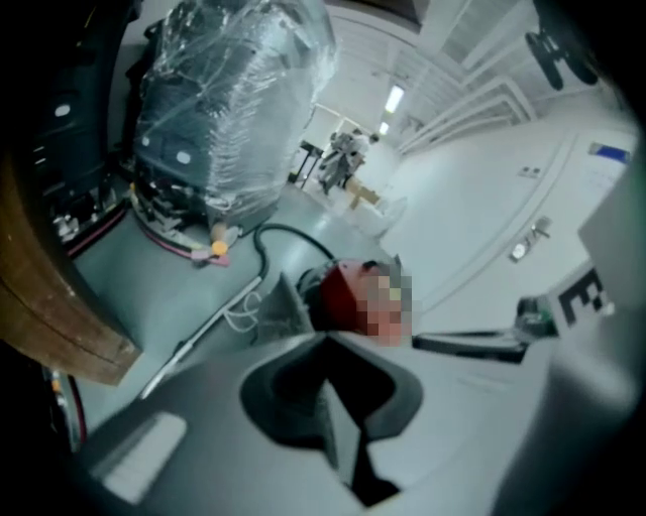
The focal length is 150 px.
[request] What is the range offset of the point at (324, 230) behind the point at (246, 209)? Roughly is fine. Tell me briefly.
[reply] Estimated 74cm.
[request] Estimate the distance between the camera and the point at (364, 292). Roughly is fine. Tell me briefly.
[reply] Approximately 25cm.
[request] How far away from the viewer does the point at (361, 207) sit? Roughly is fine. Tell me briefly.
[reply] Roughly 265cm.
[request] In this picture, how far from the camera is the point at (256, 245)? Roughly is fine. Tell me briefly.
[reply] 77cm.
